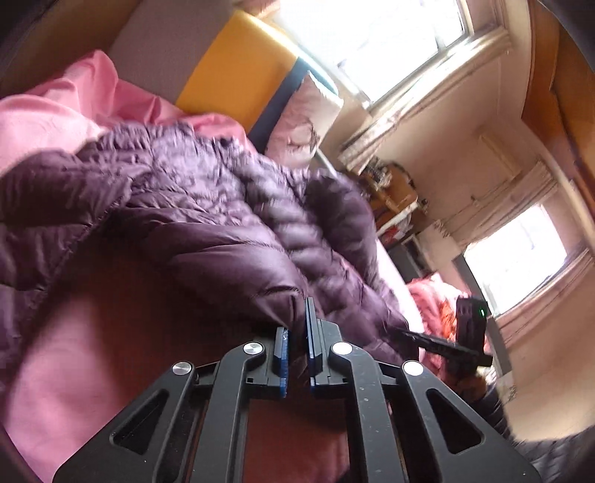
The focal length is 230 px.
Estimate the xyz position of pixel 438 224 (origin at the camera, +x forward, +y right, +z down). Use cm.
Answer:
(249.7, 177.5, -30.4)

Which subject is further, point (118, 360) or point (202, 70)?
point (202, 70)

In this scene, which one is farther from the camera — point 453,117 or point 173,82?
point 453,117

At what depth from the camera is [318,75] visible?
916 mm

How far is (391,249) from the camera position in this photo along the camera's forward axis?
2600 millimetres

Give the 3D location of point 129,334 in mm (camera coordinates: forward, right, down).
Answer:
(147, -146, 74)

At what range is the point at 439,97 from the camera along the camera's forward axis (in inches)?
49.33

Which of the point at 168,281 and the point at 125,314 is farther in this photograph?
the point at 168,281

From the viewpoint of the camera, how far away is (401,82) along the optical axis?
4.440 feet

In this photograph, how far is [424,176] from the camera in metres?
2.459

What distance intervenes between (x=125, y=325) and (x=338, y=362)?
18.2 centimetres

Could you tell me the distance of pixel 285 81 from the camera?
2.766 ft

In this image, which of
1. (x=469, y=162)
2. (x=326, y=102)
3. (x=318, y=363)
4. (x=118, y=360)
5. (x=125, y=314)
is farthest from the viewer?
(x=469, y=162)

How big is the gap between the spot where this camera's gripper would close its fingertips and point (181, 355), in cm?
13.0

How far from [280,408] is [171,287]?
171 millimetres

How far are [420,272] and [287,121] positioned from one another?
236.2 cm

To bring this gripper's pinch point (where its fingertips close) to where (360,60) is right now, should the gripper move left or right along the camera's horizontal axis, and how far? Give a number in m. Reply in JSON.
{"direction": "right", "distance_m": 0.430}

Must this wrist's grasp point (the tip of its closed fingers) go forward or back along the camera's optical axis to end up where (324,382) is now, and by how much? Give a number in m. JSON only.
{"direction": "back", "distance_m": 0.060}

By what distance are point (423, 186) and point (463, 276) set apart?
125.3 centimetres

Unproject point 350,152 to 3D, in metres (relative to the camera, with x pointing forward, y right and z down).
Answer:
(1.656, 0.409, -0.750)

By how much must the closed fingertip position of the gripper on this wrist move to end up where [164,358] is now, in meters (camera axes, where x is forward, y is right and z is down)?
(0.027, -0.117, 0.062)

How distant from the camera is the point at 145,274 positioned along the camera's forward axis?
0.192 metres

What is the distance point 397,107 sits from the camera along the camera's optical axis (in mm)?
1411

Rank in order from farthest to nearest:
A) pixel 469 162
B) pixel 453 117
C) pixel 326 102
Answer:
pixel 469 162
pixel 453 117
pixel 326 102

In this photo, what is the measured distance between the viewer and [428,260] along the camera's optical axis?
8.149 ft

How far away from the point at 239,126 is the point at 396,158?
1.842 metres
